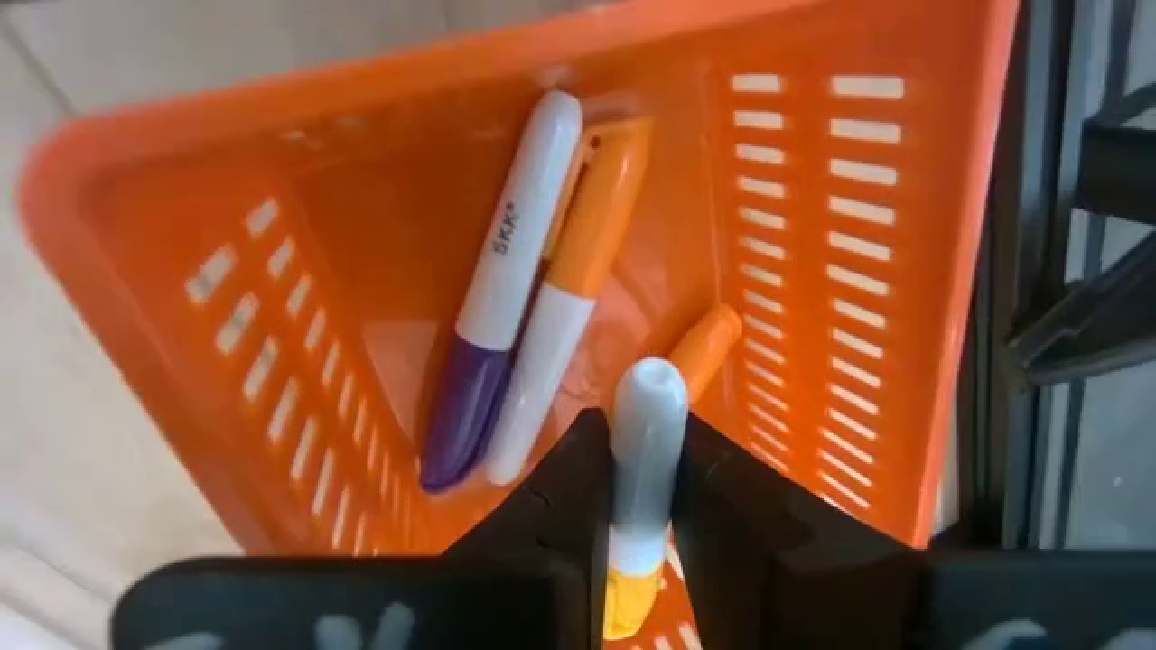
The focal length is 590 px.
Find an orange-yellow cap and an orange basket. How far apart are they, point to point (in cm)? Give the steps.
Orange-yellow cap: at (604, 183), depth ≈ 11.6 cm
Orange basket: at (259, 215), depth ≈ 9.2 cm
Offset in the image plane ≈ 5.6 cm
Depth offset = 11.6 - 9.2 = 2.4 cm
Distance = √(offset in the image plane² + depth offset²) = √(5.6² + 2.4²) = 6.1 cm
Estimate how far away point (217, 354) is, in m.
0.069
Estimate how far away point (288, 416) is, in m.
0.084
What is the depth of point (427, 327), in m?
0.124
